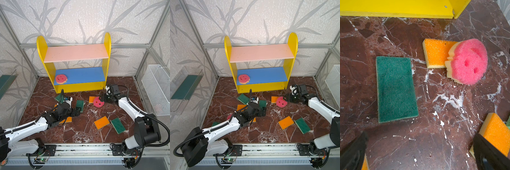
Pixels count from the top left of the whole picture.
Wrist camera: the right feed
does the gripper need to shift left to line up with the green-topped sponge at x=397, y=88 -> Yes
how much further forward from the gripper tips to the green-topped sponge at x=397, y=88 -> 0.119 m
